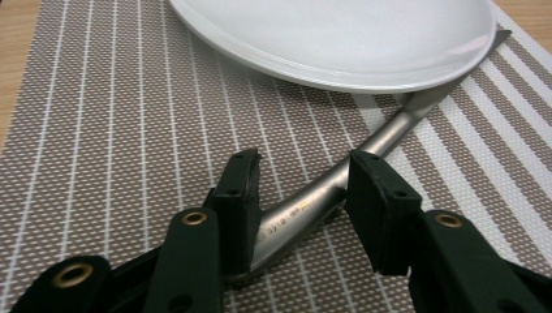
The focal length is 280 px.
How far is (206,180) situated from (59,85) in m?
0.09

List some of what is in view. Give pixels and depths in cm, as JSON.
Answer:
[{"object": "small white plate", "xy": [339, 39], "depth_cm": 16.3}, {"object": "striped placemat", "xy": [117, 131], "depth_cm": 12.1}, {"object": "metal utensil handle", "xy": [326, 189], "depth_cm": 9.5}]

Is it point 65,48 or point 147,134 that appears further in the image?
point 65,48

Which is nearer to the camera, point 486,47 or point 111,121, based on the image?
point 111,121

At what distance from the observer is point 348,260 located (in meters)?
0.10

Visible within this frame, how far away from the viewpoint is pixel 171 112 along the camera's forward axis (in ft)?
0.42

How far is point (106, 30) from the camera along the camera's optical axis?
15.2cm

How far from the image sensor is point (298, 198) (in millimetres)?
93

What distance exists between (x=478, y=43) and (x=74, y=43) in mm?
215

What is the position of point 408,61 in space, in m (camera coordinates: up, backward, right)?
(0.053, -0.155, 0.072)

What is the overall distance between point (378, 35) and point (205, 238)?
6.28 inches

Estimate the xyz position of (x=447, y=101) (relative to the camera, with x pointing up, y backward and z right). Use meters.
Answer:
(0.031, -0.153, 0.093)

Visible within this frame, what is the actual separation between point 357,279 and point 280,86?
9.5cm

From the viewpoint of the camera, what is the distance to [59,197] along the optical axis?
0.342 feet

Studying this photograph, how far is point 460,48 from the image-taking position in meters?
0.16

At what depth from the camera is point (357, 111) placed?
14.2cm

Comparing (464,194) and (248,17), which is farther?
(248,17)

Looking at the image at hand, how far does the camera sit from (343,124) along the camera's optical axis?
5.38 inches
